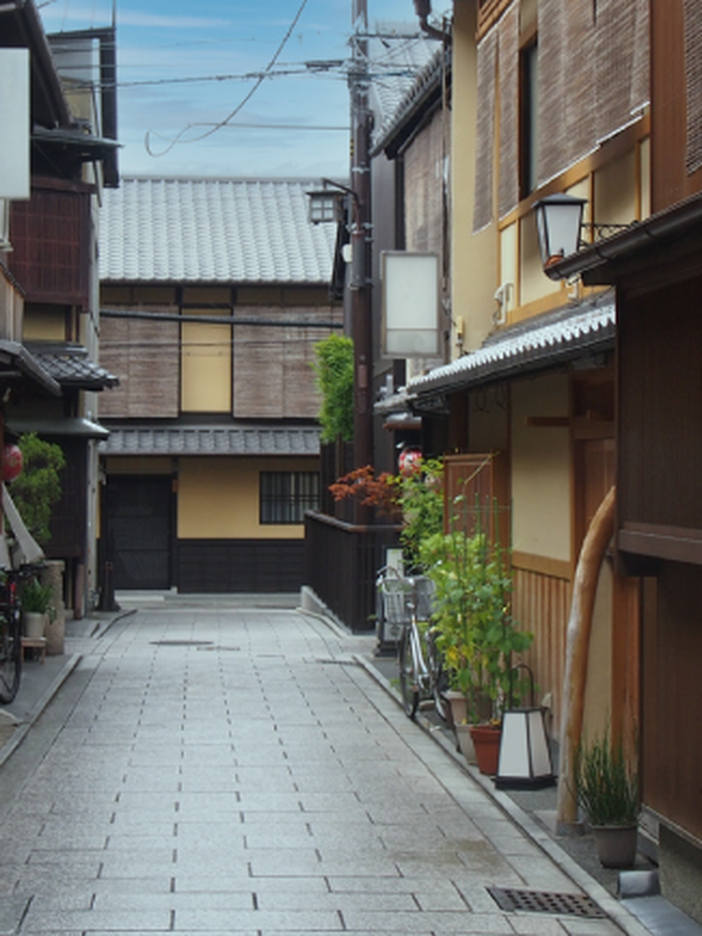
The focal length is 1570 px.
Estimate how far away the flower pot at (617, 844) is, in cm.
1027.3
